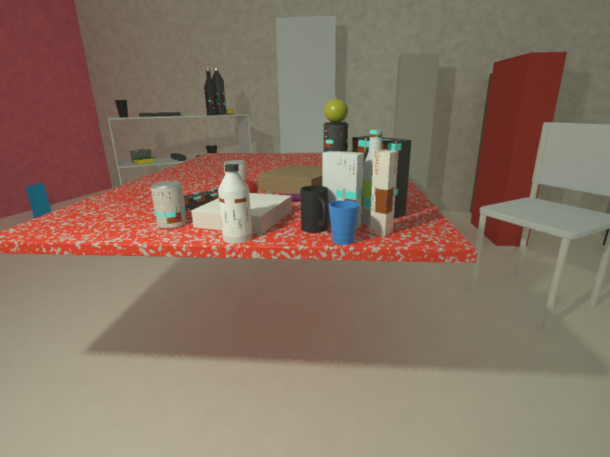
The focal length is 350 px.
Input: Estimate depth: the can @ (169,205). Use inches.
Output: I'd estimate 34.2 inches.
Input: Estimate depth: the bottle @ (234,207). Use inches.
Output: I'd estimate 30.1 inches.
Input: Estimate depth: the cup @ (343,221). Use inches.
Output: I'd estimate 29.5 inches.
